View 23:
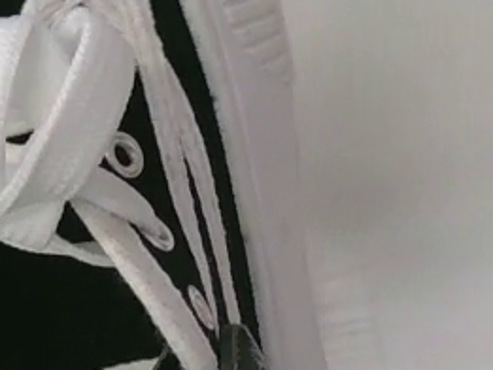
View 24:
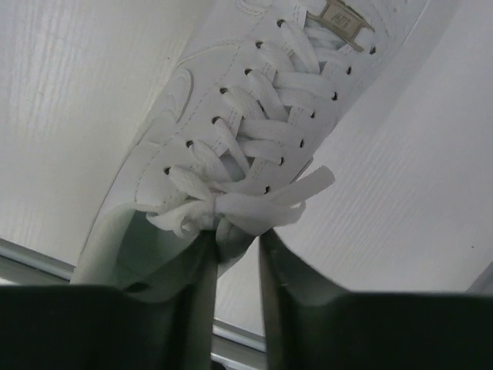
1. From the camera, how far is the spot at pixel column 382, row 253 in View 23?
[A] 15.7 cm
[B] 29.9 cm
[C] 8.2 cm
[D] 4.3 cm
B
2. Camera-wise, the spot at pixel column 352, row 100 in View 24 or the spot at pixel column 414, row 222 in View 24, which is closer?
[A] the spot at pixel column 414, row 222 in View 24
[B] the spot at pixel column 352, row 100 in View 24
B
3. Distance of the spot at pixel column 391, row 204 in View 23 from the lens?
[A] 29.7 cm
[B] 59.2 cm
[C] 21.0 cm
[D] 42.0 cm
A
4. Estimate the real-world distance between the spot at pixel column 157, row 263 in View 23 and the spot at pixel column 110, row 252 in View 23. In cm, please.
1.1 cm
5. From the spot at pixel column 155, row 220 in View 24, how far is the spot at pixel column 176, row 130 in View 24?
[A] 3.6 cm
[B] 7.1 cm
A
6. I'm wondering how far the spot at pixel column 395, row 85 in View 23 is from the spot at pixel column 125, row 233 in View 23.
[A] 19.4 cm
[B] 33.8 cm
A
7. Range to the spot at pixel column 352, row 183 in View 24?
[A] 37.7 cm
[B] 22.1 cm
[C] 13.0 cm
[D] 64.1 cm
B
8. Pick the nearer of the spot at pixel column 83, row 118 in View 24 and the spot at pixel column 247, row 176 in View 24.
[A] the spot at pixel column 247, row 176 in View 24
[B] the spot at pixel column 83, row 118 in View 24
A
